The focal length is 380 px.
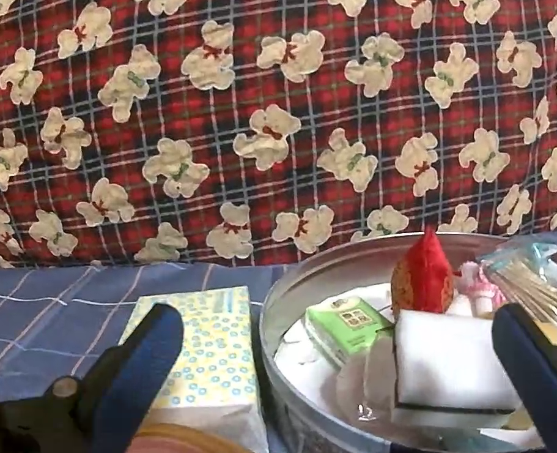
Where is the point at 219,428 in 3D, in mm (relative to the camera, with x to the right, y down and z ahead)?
(-34, 105, 174)

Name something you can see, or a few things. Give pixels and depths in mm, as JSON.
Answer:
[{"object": "small green packet", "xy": [346, 322], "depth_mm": 267}]

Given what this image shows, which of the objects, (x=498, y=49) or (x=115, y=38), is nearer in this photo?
(x=115, y=38)

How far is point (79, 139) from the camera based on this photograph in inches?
15.41

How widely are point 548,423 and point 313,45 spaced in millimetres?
400

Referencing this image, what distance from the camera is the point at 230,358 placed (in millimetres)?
206

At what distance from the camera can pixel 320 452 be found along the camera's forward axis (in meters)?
0.16

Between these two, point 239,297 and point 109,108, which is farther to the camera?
point 109,108

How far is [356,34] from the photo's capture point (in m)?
0.37

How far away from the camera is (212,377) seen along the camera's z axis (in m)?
0.19

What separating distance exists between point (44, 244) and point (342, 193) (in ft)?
1.34

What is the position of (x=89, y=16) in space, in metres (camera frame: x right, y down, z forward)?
(-0.228, -0.231, 0.342)

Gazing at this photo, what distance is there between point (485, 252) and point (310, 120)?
23.4 cm

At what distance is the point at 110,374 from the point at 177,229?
37.8 centimetres

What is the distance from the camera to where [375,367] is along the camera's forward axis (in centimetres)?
18.6

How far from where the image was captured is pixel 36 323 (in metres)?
0.33

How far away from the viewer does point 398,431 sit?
146mm
